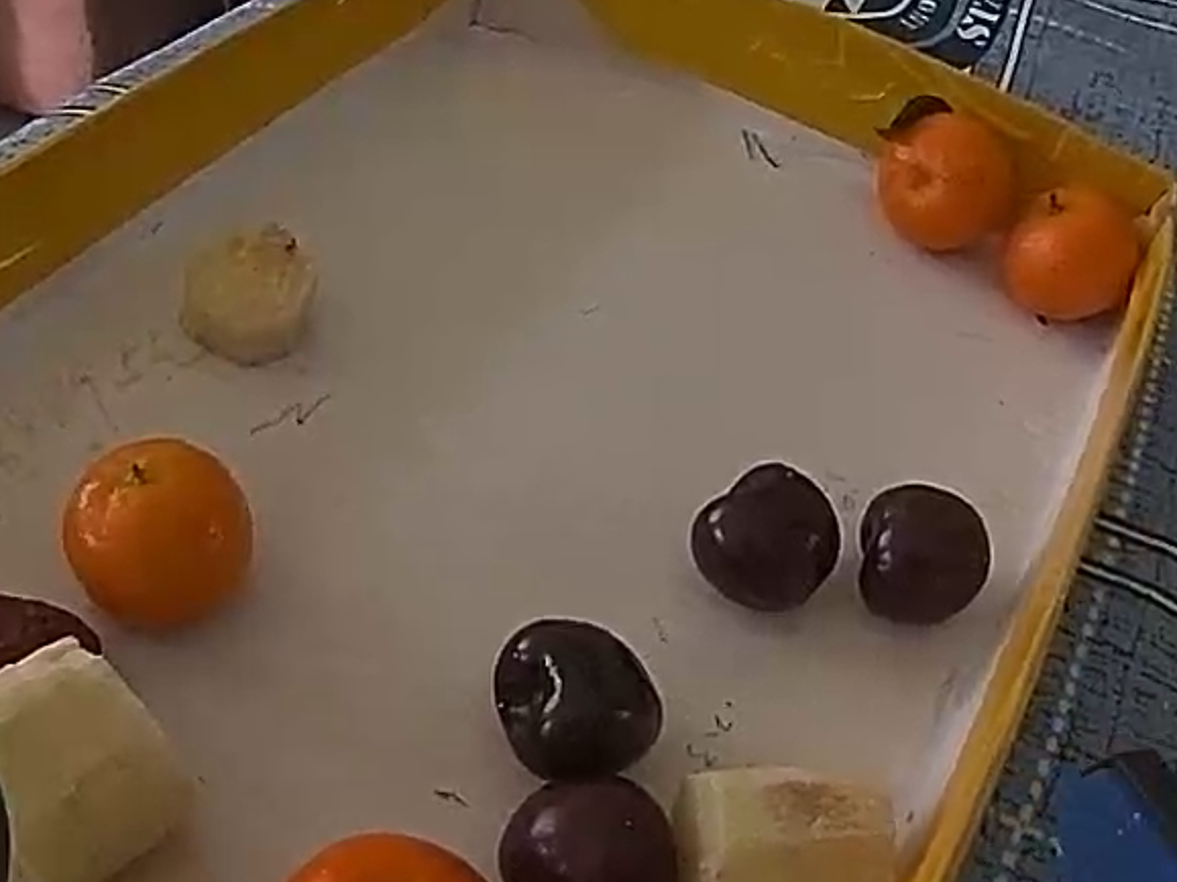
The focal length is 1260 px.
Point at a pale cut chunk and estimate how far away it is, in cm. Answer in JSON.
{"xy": [780, 856], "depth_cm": 18.0}
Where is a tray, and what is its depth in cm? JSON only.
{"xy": [864, 379], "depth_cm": 30.0}
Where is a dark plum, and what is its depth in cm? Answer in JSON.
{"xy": [587, 866], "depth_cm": 18.4}
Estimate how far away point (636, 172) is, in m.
0.349
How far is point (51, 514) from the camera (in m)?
0.245
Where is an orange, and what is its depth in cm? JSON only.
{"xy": [155, 534], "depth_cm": 21.6}
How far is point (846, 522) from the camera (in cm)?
26.7
